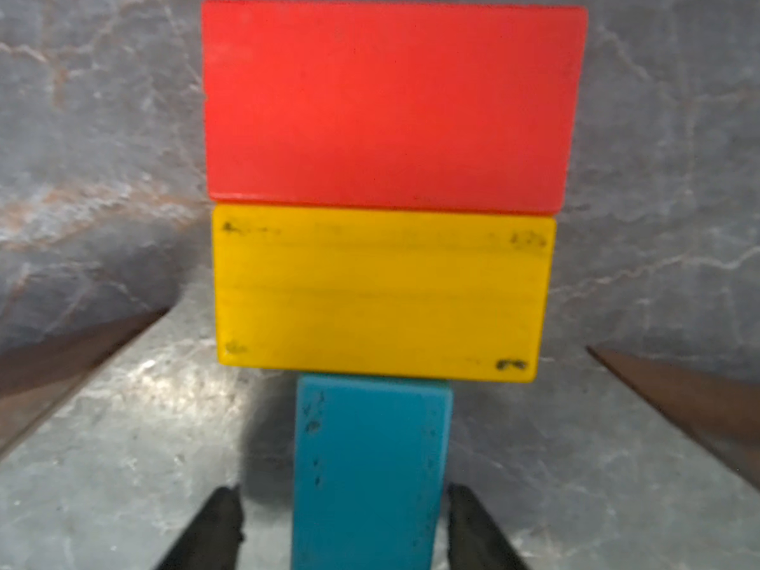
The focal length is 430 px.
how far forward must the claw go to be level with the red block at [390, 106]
1.2 centimeters
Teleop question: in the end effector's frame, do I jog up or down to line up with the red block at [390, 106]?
Up
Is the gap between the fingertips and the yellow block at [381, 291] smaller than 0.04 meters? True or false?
False
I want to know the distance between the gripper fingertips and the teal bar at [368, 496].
1.6 centimeters
